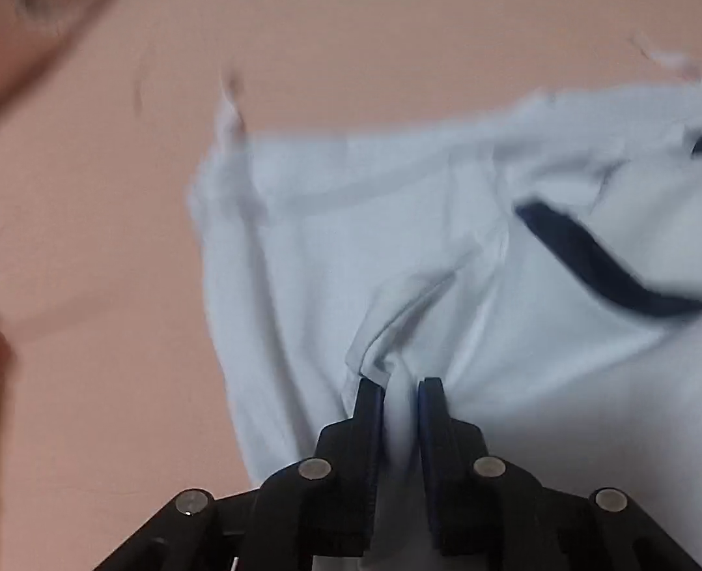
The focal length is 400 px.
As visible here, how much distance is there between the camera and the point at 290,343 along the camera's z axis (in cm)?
14.7

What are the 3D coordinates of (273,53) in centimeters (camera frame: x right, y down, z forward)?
(-6.6, -18.4, 28.1)

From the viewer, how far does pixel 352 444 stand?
93 millimetres

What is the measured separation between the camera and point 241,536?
0.069 meters

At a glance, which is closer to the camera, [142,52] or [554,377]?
[554,377]

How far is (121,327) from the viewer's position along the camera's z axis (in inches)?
6.79

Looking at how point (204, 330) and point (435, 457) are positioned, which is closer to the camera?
point (435, 457)

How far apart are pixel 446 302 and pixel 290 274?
0.062 m

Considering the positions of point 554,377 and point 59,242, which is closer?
point 554,377

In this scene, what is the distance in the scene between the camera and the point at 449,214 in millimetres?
154

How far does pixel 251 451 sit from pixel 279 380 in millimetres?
28

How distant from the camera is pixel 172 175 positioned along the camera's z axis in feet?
0.730

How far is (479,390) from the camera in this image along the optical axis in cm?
12.8

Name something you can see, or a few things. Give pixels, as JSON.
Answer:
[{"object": "dark navy neckband", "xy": [618, 283]}]

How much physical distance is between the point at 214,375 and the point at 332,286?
0.060 meters

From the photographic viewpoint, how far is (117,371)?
161 millimetres

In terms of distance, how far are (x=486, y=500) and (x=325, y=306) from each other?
9.4 cm

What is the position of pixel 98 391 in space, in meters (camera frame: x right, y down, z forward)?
(-0.120, 0.049, 0.157)
